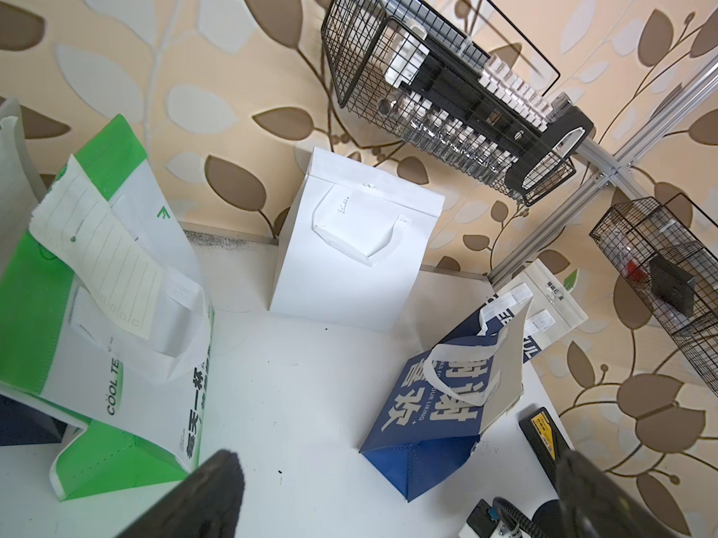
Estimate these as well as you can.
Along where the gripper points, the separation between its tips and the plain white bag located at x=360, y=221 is forty-three centimetres.
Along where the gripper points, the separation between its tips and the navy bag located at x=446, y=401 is twenty-six centimetres.
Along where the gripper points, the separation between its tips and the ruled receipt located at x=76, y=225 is fourteen centimetres.
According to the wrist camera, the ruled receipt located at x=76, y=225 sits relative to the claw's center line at three centimetres up.
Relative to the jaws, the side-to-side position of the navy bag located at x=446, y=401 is six centimetres to the right.
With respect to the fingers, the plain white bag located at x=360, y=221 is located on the left.
